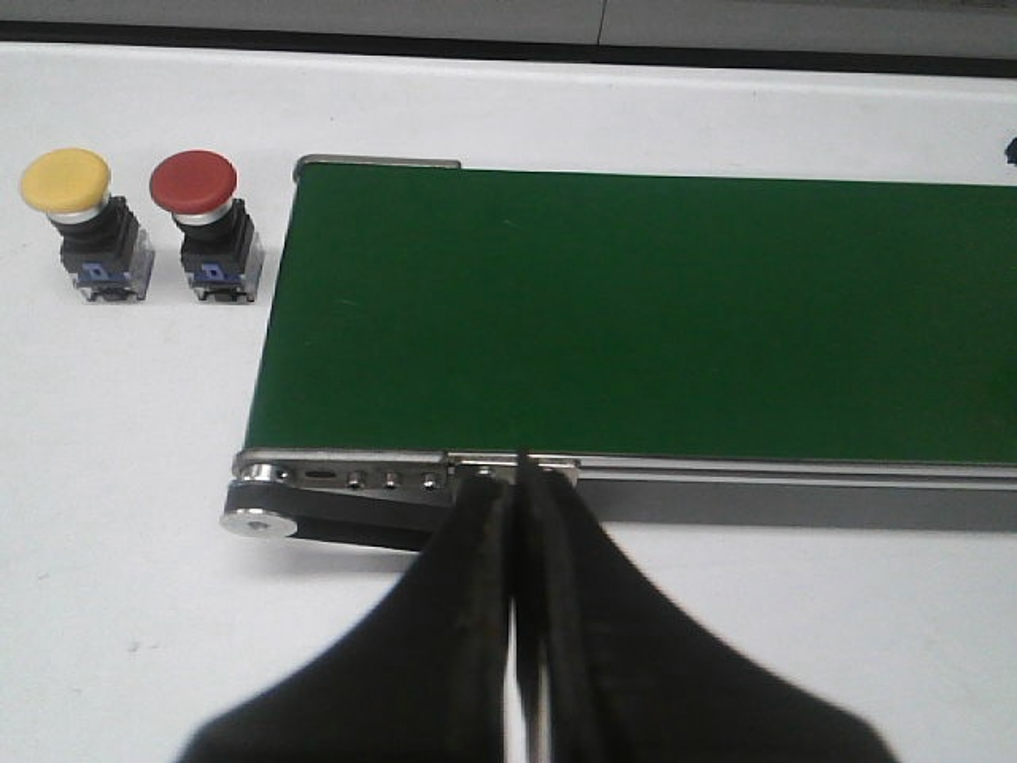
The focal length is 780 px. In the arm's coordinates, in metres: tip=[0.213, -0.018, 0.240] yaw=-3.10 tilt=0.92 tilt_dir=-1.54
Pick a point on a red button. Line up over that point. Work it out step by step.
Red button: pixel (196, 182)
Going straight down, the gripper lands at: (475, 744)
Gap right in the picture ≈ -0.138 m
Gap up in the picture ≈ 0.220 m
Picture right, in the arm's axes = (cos(yaw), sin(yaw)) = (cos(-3.10), sin(-3.10)) = (-0.999, -0.042)
Picture up, in the arm's axes = (-sin(yaw), cos(yaw)) = (0.042, -0.999)
Move = gap right × picture right + gap up × picture up = -0.138 × (-0.999, -0.042) + 0.220 × (0.042, -0.999) = (0.147, -0.214) m
Target = tip + move = (0.213, -0.018) + (0.147, -0.214) = (0.360, -0.232) m
Distance to move = √(0.147² + (-0.214)²) = 0.260 m
Lined up before moving (within 0.02 m)? 0.260 ≥ 0.02, so no
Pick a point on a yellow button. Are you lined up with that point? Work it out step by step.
Yellow button: pixel (65, 182)
Going straight down, the gripper lands at: (475, 744)
Gap right in the picture ≈ -0.194 m
Gap up in the picture ≈ 0.215 m
Picture right, in the arm's axes = (cos(yaw), sin(yaw)) = (cos(-3.10), sin(-3.10)) = (-0.999, -0.042)
Picture up, in the arm's axes = (-sin(yaw), cos(yaw)) = (0.042, -0.999)
Move = gap right × picture right + gap up × picture up = -0.194 × (-0.999, -0.042) + 0.215 × (0.042, -0.999) = (0.203, -0.207) m
Target = tip + move = (0.213, -0.018) + (0.203, -0.207) = (0.416, -0.225) m
Distance to move = √(0.203² + (-0.207)²) = 0.290 m
Lined up (within 0.02 m)? 0.290 ≥ 0.02, so no
